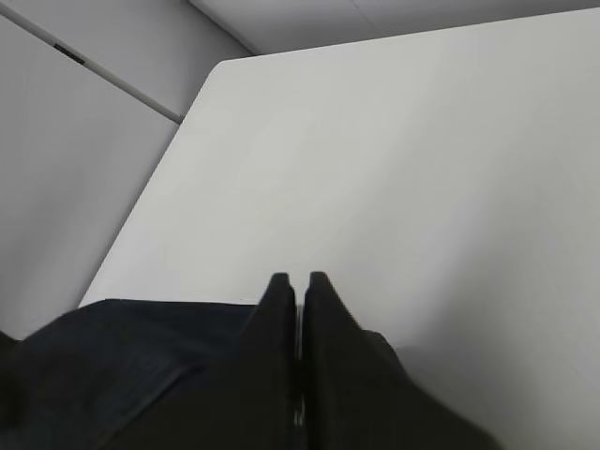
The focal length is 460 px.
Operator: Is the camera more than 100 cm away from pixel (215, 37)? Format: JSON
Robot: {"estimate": false}
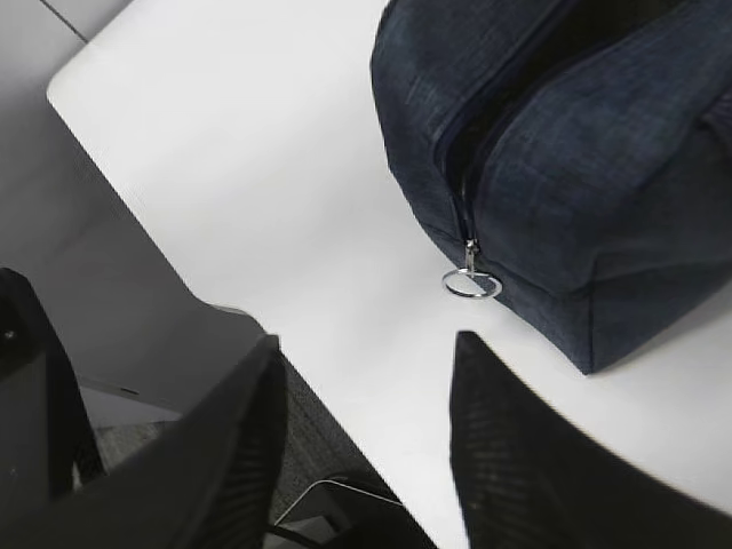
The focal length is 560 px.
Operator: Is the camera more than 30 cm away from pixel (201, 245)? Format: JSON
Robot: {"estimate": true}
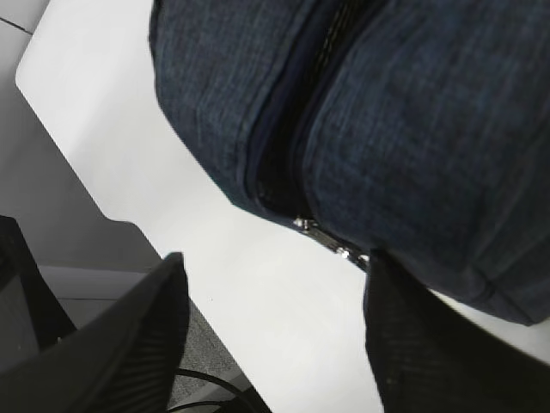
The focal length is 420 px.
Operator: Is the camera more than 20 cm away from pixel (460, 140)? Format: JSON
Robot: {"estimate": false}
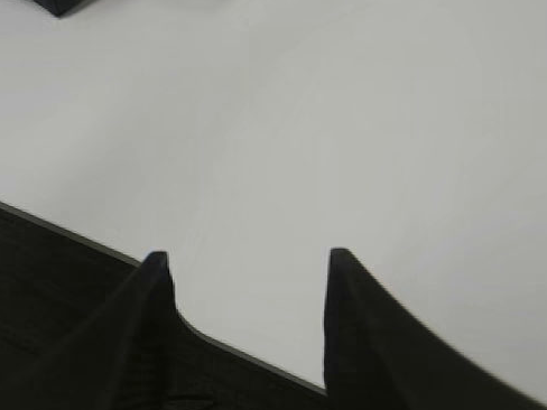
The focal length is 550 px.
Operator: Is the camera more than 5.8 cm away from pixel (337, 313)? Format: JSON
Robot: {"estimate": true}
